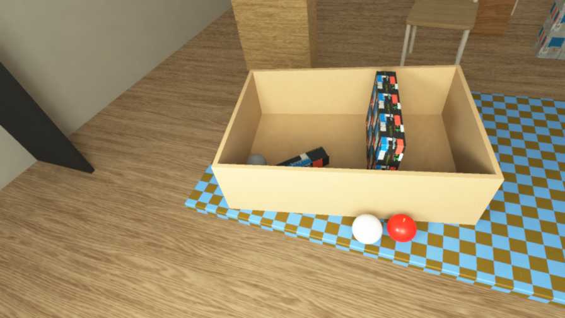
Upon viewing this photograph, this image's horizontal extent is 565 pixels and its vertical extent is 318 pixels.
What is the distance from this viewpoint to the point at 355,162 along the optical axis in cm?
89.0

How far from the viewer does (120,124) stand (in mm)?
2599

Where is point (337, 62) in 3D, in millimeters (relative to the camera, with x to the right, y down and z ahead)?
(496, -864, 2814)

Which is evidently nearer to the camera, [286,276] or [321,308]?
[321,308]

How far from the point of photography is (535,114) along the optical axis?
931mm

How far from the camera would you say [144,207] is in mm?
1977

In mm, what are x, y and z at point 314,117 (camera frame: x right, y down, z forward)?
(108, -140, 1044)

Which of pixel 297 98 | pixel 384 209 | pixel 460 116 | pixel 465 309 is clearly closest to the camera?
pixel 384 209

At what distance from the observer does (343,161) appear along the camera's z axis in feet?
2.95

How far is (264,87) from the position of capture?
39.61 inches

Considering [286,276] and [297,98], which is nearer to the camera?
[297,98]

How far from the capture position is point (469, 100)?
0.76m

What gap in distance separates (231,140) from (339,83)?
38.4 cm

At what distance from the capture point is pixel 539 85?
2.28 metres

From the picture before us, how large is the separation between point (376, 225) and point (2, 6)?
264.0 cm

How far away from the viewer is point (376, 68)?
0.90 metres

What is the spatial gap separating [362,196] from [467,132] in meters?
0.31

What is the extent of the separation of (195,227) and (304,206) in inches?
48.43

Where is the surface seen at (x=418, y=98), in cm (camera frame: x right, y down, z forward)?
(41.1, -18.4, 94.6)

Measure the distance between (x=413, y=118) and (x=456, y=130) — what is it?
0.16m

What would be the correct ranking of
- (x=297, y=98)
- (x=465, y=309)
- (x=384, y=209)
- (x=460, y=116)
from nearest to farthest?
(x=384, y=209) < (x=460, y=116) < (x=297, y=98) < (x=465, y=309)

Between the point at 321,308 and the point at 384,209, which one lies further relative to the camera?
the point at 321,308

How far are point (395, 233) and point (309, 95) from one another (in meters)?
0.51
